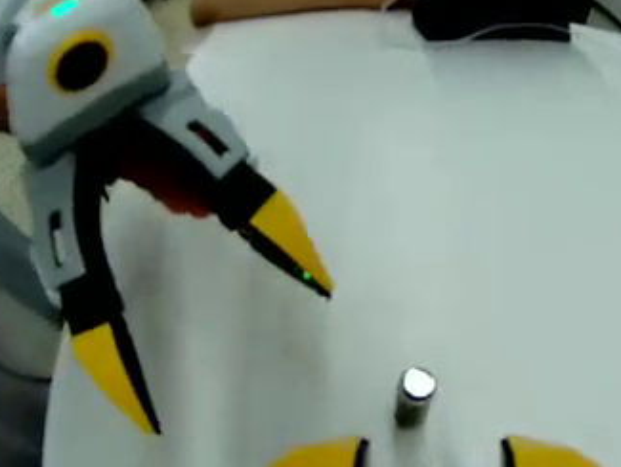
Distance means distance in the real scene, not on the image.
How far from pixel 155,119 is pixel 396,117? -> 23.1cm
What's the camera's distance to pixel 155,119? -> 16.7cm
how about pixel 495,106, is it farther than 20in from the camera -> no
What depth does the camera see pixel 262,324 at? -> 23.1cm
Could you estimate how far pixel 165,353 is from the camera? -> 22.7cm
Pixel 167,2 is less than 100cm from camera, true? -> no
